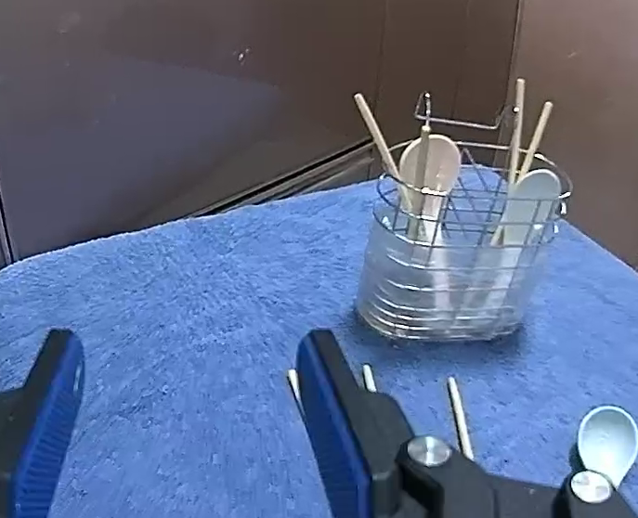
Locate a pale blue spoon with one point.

(606, 446)

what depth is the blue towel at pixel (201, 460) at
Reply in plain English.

Maybe 33.4 centimetres.

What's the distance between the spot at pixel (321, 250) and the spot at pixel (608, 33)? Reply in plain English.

Best guess: 94.9 centimetres.

